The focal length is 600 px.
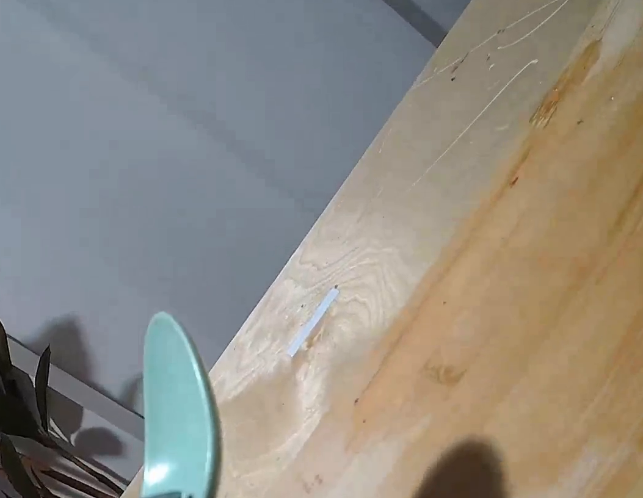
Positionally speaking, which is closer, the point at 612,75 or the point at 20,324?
the point at 612,75

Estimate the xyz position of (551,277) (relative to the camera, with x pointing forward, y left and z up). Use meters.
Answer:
(0.175, -0.064, -0.008)

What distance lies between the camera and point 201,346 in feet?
5.62

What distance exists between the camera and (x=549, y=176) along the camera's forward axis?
8.14 inches

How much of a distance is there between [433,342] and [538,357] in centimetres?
4.4

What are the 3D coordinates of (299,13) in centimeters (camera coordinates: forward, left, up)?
(153.6, 4.5, 58.5)

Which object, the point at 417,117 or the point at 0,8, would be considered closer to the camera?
the point at 417,117

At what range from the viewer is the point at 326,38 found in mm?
1565

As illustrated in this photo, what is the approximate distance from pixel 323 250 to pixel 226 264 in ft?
4.46

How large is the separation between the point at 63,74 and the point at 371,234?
146.5 centimetres

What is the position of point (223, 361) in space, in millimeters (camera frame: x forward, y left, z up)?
(401, 64, -76)

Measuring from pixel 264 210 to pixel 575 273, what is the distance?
1.58 metres

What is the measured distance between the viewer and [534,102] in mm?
283

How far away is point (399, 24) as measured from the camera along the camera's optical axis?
1.62m

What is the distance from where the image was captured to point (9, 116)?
59.03 inches

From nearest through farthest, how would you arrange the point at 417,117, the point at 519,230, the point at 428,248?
the point at 519,230, the point at 428,248, the point at 417,117

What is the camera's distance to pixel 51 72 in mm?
1525

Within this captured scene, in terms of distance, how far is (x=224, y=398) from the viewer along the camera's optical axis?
35.8 cm

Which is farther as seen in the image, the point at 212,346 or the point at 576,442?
the point at 212,346

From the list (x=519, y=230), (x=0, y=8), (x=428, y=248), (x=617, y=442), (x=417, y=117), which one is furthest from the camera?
(x=0, y=8)

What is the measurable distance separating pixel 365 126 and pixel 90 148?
0.73 m

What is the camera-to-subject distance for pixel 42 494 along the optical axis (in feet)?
4.16

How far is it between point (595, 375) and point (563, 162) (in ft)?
0.28
